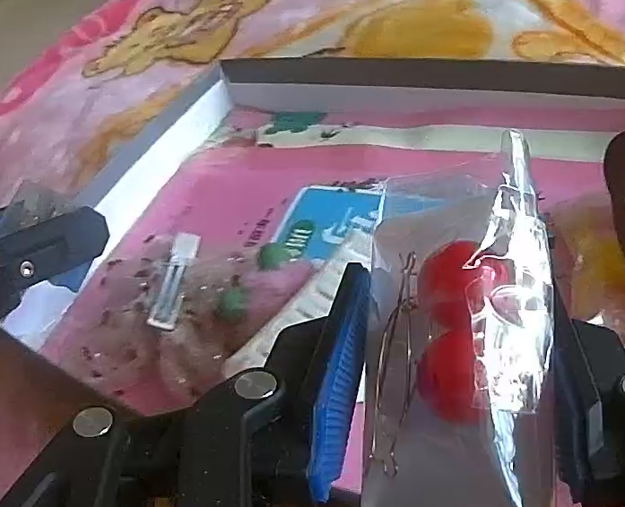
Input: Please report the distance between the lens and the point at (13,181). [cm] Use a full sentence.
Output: The point at (13,181) has a depth from the camera of 39.4 cm.
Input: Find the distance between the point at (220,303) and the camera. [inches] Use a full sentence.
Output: Measured from the camera, the point at (220,303) is 8.2 in away.
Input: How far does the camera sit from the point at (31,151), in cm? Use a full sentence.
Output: The z-distance from the camera to the point at (31,151) is 41.6 cm.
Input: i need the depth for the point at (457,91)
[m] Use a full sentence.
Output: The point at (457,91) has a depth from the camera of 0.286 m.
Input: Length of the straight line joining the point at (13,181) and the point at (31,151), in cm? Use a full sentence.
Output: In the real scene, the point at (13,181) and the point at (31,151) are separated by 3.6 cm, point to point.
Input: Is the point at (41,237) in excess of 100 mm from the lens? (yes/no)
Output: Yes.
